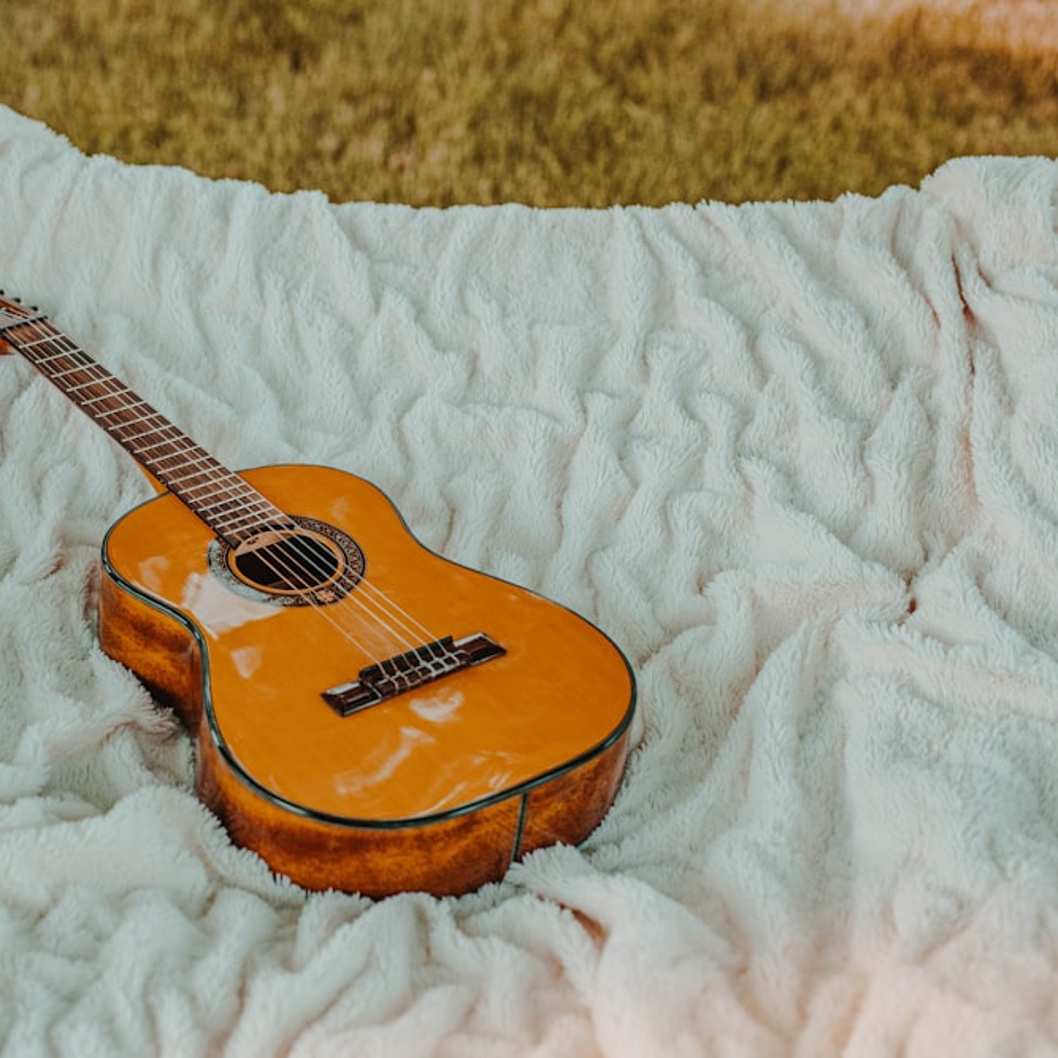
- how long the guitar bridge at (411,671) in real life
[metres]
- About 0.167 metres, I think.
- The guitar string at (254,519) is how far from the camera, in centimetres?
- Estimated at 198.5 centimetres.
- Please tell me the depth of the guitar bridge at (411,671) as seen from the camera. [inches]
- About 70.3 inches.
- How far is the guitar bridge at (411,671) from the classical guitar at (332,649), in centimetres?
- Around 8.5 centimetres, point to point.
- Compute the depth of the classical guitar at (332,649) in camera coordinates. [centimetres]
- Maybe 182.4 centimetres.
